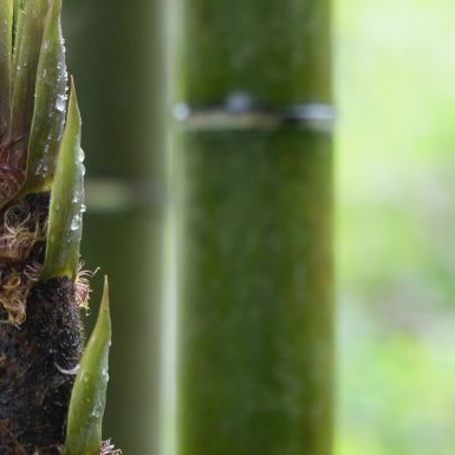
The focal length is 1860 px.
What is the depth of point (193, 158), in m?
0.89
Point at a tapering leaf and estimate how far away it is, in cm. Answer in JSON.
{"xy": [66, 200], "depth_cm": 58.4}
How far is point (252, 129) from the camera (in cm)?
86.4
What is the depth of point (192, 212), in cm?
88.6
